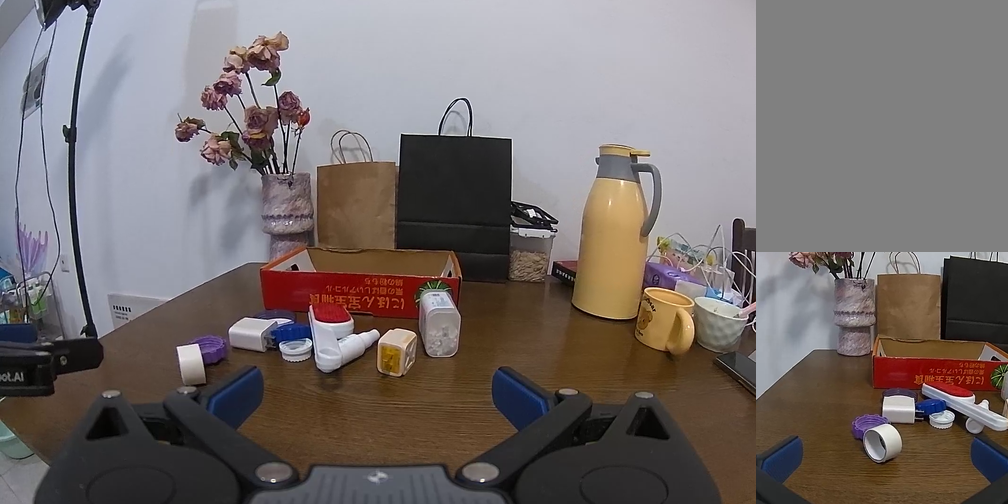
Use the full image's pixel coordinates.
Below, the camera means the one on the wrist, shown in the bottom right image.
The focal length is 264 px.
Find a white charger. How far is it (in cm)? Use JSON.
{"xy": [898, 408], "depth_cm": 40.6}
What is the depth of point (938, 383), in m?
0.50
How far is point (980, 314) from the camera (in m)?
0.76
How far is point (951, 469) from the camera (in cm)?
30.5
